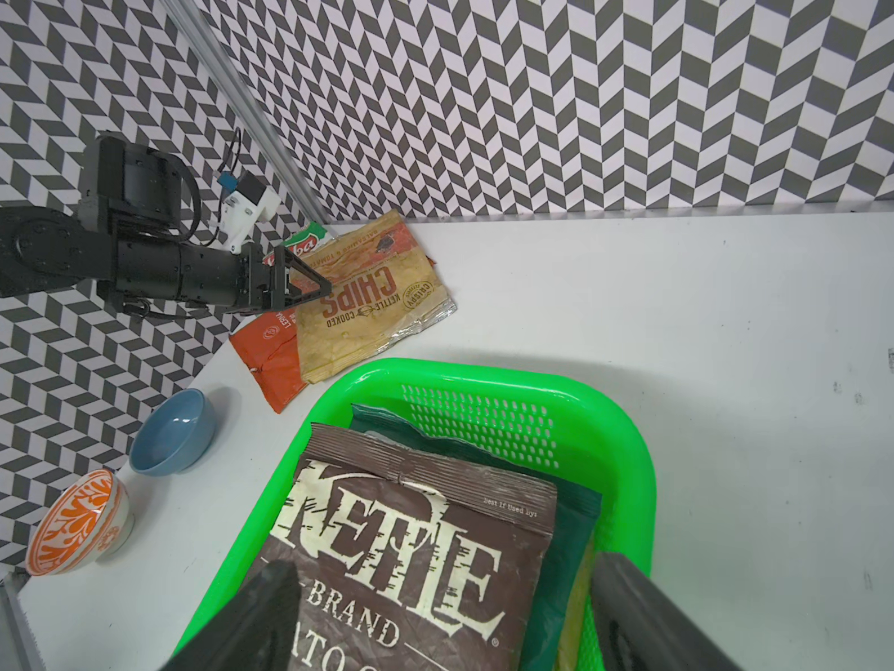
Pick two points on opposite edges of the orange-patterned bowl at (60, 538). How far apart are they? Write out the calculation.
Real size ≈ 12.8 cm
Edges: (31, 542), (128, 501)
Size in the image = √((128 − 31)² + (542 − 501)²) = 105 px
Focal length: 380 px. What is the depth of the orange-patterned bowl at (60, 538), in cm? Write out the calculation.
Depth = focal length × real size ÷ size in the image = 380 × 12.8 ÷ 105 = 46.3 cm
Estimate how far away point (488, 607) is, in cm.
19.5
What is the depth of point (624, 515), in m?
0.207
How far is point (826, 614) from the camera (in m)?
0.216
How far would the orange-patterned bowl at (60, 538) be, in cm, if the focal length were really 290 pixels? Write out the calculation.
Depth = focal length × real size ÷ size in the image = 290 × 12.8 ÷ 105 = 35.4 cm
